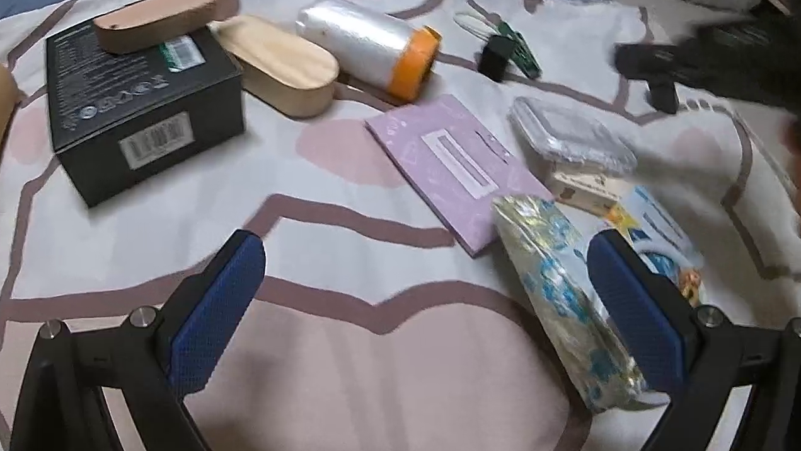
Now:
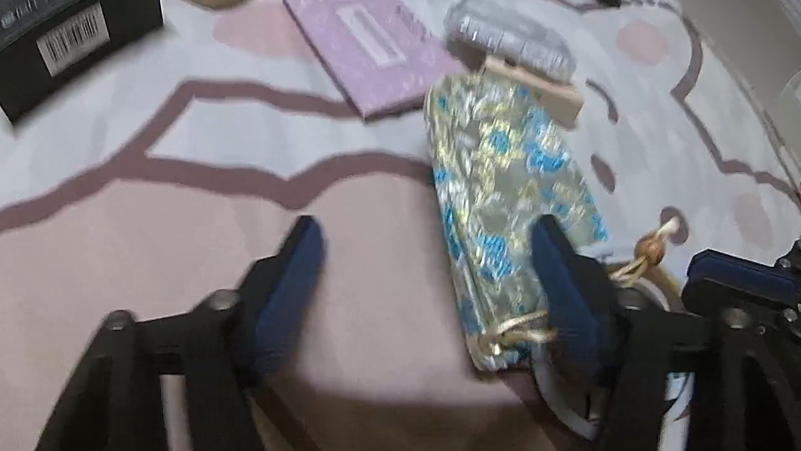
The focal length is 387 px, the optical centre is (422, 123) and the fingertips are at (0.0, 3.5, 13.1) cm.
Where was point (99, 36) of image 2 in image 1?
[184, 140]
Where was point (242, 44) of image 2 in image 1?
[329, 164]
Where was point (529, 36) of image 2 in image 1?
[591, 142]
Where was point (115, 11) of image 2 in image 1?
[199, 114]
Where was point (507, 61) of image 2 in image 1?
[572, 168]
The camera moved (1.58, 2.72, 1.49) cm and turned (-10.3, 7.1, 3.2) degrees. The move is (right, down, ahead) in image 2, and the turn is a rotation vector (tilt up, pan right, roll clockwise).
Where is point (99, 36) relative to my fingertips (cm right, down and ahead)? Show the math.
Same point in image 1: (184, 140)
Lens distortion: too large to triangulate
Depth: about 13.0 cm
Right of the camera: about -15.0 cm
Down from the camera: about -4.1 cm
From the fingertips = (right, down, depth) - fingertips = (-15.0, -4.1, 13.0) - (0.0, 3.5, 13.1) = (-15.0, -7.6, -0.1) cm
Between the fingers? no
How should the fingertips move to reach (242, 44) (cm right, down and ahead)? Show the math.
Same point in image 1: (329, 164)
Lens distortion: too large to triangulate
Depth: about 16.9 cm
Right of the camera: about -8.6 cm
Down from the camera: about -3.8 cm
From the fingertips = (right, down, depth) - fingertips = (-8.6, -3.8, 16.9) - (0.0, 3.5, 13.1) = (-8.6, -7.3, 3.8) cm
Between the fingers? no
